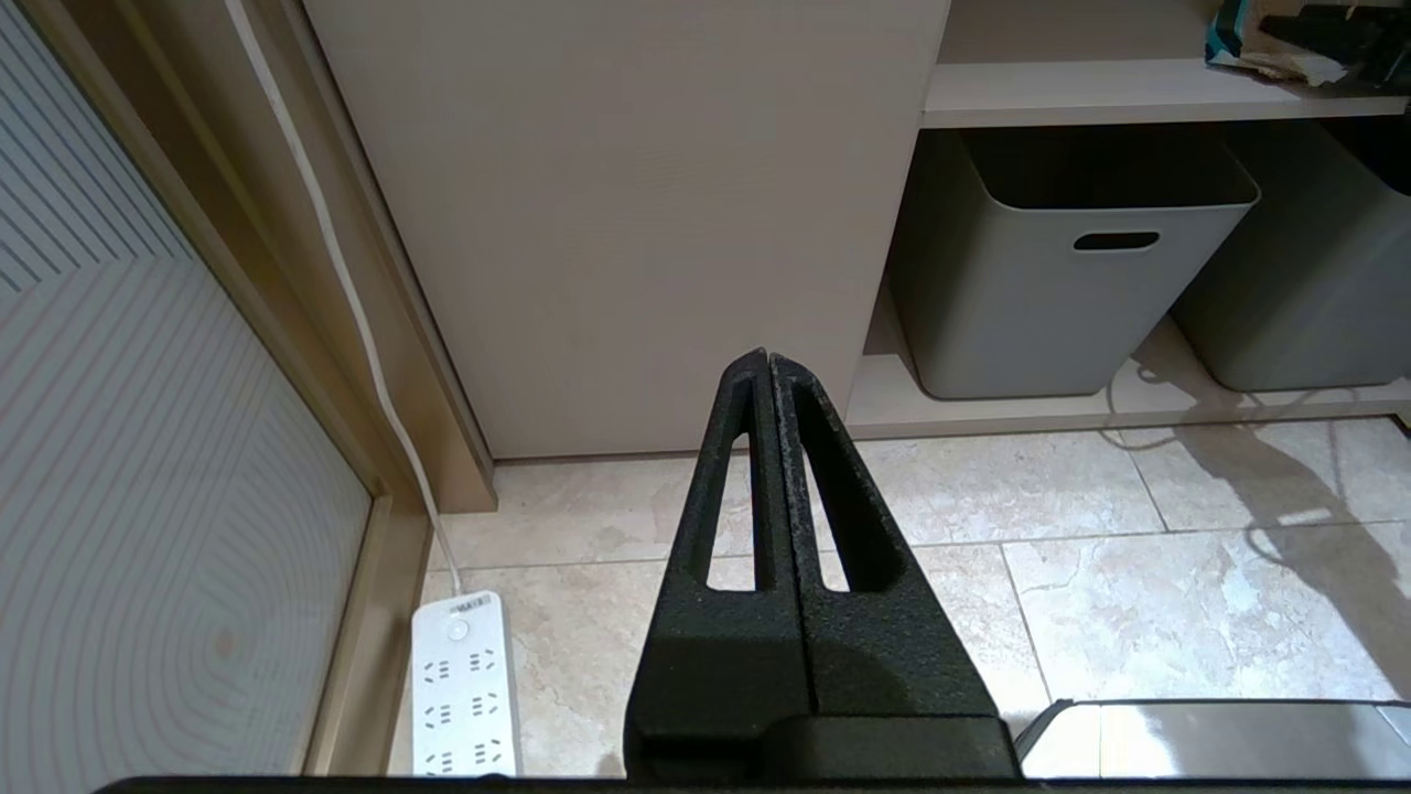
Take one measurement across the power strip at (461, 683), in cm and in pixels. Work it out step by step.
Actual span ≈ 9.5 cm
Edge pixels: (412, 684), (512, 683)
Apparent span = sqrt((512 - 412)^2 + (684 - 683)^2) = 100 px
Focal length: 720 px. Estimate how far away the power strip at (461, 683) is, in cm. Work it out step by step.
Depth = focal length * actual span / apparent span = 720 * 9.5 / 100 = 68.4 cm
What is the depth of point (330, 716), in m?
0.585
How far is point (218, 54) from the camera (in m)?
0.389
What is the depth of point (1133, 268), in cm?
68.6
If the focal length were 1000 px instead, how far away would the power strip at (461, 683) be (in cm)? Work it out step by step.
Depth = focal length * actual span / apparent span = 1000 * 9.5 / 100 = 95.0 cm
